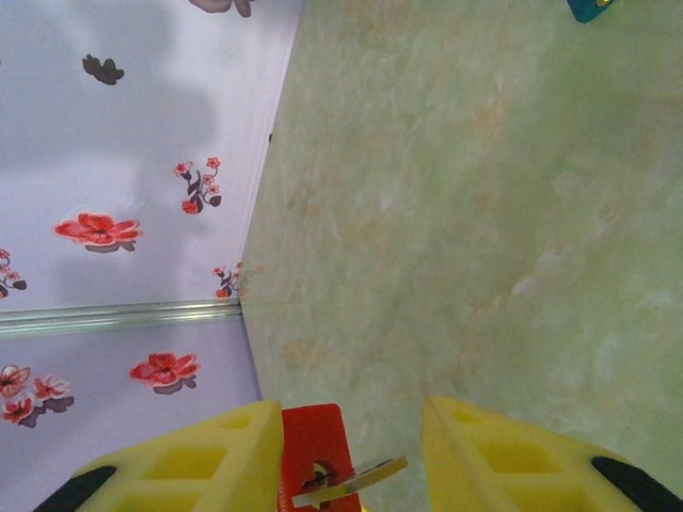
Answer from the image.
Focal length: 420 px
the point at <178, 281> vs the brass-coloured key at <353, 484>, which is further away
the point at <178, 281>
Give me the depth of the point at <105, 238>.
66.7 centimeters
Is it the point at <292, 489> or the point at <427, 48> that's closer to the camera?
the point at <292, 489>
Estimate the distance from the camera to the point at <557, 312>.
21.0 centimeters
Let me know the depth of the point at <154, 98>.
52.9 centimeters
